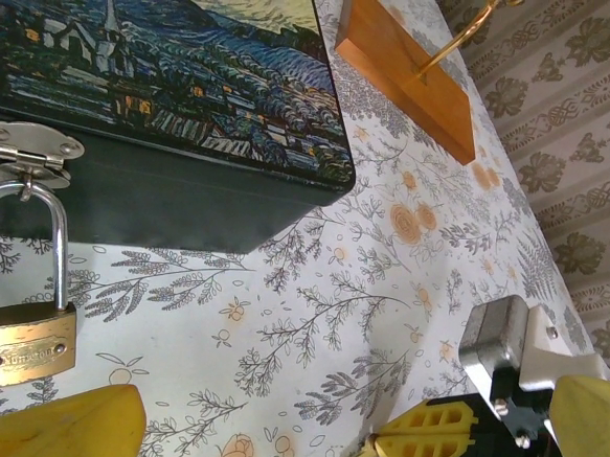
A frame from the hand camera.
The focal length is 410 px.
Which sideways direction should the gripper take to line up with the small brass padlock at column 35, row 349?
Options: left | right
left
Would advancing the gripper 8 cm along its pointing direction leave the fingertips short of the point level with the hasp at column 31, row 154?
Options: Yes | No
No
So in this frame, is the hasp at column 31, row 154 off to the left or the right of the gripper?
Options: right | left
left
Approaching the hasp at column 31, row 154: gripper up or down in frame?
Options: up | down
up
In the image, is the hasp at column 31, row 154 up or down from the small brass padlock at column 35, row 349?
Options: down | up
up
